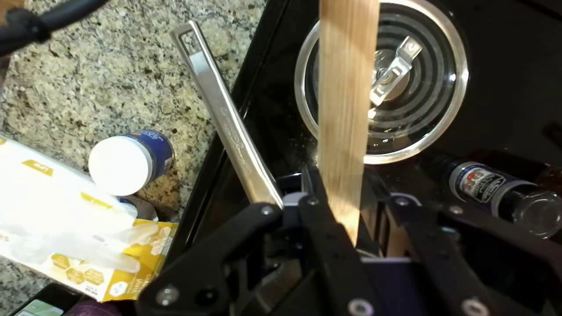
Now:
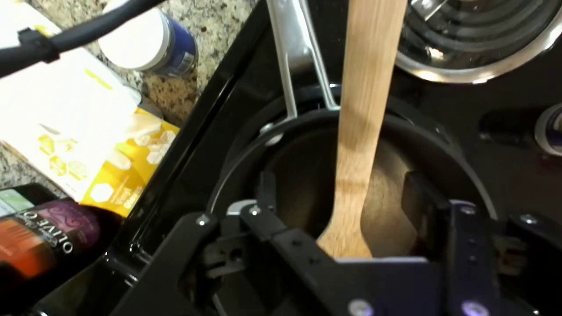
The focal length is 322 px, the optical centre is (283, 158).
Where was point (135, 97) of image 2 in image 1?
[131, 211]
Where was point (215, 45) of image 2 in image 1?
[187, 142]
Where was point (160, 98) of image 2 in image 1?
[148, 193]
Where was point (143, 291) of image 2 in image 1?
on the gripper
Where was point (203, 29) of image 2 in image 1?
[174, 130]
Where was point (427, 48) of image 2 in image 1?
hidden
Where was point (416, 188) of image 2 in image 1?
on the gripper
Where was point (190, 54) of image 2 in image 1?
[169, 159]
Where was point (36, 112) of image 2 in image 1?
[45, 237]
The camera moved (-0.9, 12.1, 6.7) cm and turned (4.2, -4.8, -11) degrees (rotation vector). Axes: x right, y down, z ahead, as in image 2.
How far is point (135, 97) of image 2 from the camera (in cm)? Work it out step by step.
Same point in image 1: (131, 211)
Lens distortion: small
Corrected for the turn = (131, 211) rotated by (-4.2, 4.8, 11) degrees = (152, 206)
Disparity in y = 206 - 97 = 109 px
Pixels from centre = 206 - 158 = 48 px
Depth = (focal length * move down - pixels from centre * move ahead) / disparity = (322 * 12.1 - 48 * 6.7) / 109 = (3896.2 - 321.6) / 109 = 3574.6 / 109 = 32.8 cm
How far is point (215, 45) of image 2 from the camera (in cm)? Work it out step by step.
Same point in image 1: (187, 142)
Lens distortion: small
Corrected for the turn = (187, 142) rotated by (-4.2, 4.8, 11) degrees = (218, 151)
Disparity in y = 151 - 45 = 106 px
Pixels from centre = 151 - 158 = -7 px
Depth = (focal length * move down - pixels from centre * move ahead) / disparity = (322 * 12.1 - (-7) * 6.7) / 106 = (3896.2 - (-46.9)) / 106 = 3943.1 / 106 = 37.2 cm
